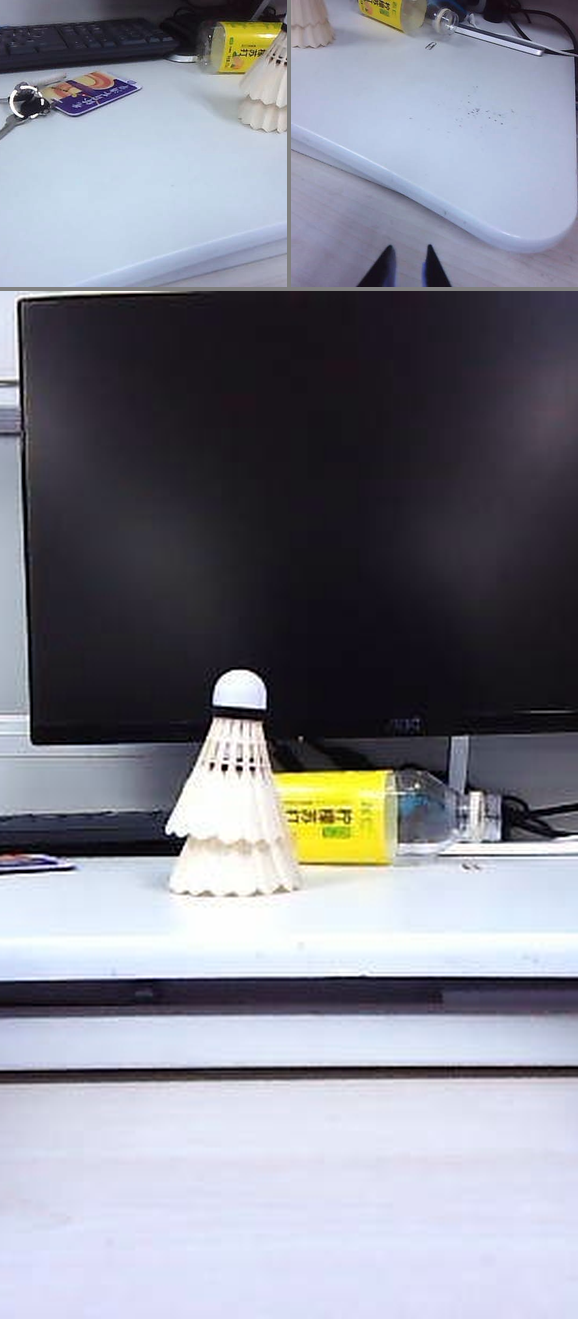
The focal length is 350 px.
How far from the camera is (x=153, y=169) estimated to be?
29.2 centimetres

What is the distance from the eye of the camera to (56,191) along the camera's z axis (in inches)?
10.32

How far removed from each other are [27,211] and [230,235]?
14.0 centimetres

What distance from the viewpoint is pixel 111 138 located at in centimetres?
32.8

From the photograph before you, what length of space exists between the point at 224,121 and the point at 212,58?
143 millimetres

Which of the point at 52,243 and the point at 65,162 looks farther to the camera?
the point at 65,162

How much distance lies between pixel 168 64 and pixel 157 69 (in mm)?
27

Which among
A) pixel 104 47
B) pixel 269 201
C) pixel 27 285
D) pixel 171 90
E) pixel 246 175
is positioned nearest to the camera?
pixel 27 285

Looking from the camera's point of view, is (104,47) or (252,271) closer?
(252,271)

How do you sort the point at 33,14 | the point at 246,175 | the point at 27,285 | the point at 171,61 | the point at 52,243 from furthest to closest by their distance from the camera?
the point at 33,14 > the point at 171,61 > the point at 246,175 > the point at 52,243 > the point at 27,285

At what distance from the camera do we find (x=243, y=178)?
28.9 cm

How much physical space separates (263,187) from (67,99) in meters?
0.217

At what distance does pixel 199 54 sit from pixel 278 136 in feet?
0.663

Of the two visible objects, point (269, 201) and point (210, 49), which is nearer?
point (269, 201)

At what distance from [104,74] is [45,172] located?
7.90 inches

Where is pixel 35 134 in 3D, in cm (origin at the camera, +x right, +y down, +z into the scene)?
(-10.0, -0.8, 32.7)

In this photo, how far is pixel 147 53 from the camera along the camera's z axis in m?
0.494

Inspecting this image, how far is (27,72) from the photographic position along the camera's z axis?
0.447m

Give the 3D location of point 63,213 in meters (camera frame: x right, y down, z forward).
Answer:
(-0.056, 0.049, 0.244)

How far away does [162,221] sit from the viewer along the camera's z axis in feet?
0.794

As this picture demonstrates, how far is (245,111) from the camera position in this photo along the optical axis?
0.359 meters

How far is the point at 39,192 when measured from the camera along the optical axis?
0.853 feet

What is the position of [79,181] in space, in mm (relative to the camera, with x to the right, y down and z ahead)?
(-50, 30, 273)
